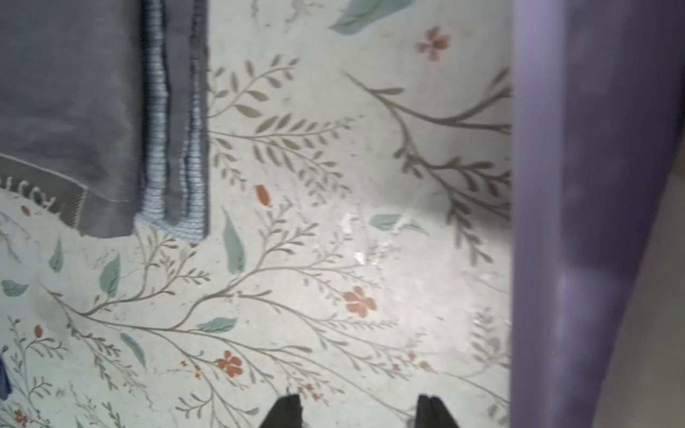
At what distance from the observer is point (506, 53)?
0.389 feet

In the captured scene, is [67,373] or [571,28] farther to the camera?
[67,373]

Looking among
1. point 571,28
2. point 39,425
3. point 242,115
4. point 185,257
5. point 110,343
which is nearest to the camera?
point 571,28

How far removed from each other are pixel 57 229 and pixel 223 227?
125mm

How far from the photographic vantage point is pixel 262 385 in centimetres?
19.6

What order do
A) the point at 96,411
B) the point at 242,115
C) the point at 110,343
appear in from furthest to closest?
the point at 96,411
the point at 110,343
the point at 242,115

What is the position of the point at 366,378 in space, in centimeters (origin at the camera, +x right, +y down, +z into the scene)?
(1.2, 7.2, 17.0)

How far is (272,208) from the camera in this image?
169 mm

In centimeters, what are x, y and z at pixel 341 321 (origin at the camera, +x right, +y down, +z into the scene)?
(0.0, 4.6, 16.8)

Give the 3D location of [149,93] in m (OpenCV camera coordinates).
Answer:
(-0.084, -0.050, 0.166)

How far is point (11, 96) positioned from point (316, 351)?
190mm

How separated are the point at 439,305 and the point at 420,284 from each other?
1.1cm

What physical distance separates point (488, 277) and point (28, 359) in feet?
1.072

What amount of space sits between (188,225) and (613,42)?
18.3 centimetres

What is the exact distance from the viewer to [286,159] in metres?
0.161

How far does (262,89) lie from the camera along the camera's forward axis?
0.517 feet

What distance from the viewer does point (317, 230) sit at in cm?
16.2

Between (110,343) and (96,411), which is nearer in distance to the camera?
(110,343)

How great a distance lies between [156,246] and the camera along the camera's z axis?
0.203 metres

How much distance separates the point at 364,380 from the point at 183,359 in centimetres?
11.0

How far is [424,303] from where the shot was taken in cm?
15.1

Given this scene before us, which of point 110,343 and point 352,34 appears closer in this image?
point 352,34

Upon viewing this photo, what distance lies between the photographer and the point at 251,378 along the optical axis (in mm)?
198
